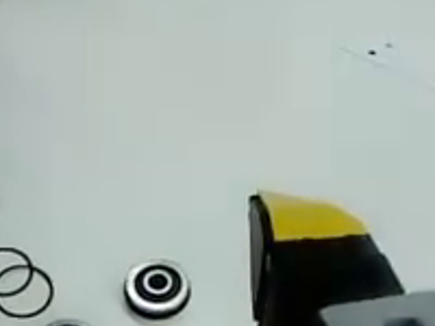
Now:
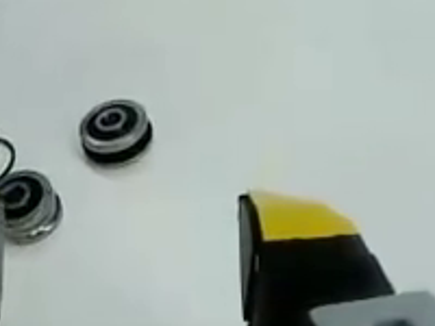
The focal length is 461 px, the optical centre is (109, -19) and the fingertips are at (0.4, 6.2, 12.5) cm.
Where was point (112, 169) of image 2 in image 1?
out of view
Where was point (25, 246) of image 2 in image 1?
out of view
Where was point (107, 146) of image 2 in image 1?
[154, 307]
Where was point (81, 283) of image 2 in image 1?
out of view
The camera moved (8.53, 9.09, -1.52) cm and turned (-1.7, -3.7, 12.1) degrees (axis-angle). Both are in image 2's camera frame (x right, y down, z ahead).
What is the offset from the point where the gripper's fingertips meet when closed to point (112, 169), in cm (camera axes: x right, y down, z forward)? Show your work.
Match in image 1: out of view, so can't triangulate
Estimated depth ≈ 25.4 cm
Right of the camera ≈ 0.2 cm
Down from the camera ≈ 11.1 cm
Offset = (right, down, depth) − fingertips = (0.2, 11.1, 25.4) − (0.4, 6.2, 12.5) = (-0.2, 4.9, 12.9) cm
Between the fingers? no
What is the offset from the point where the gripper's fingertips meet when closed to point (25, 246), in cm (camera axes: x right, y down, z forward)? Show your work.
Match in image 1: out of view, so can't triangulate
Estimated depth ≈ 21.6 cm
Right of the camera ≈ -4.6 cm
Down from the camera ≈ 14.3 cm
Offset = (right, down, depth) − fingertips = (-4.6, 14.3, 21.6) − (0.4, 6.2, 12.5) = (-5.0, 8.1, 9.1) cm
Between the fingers? no
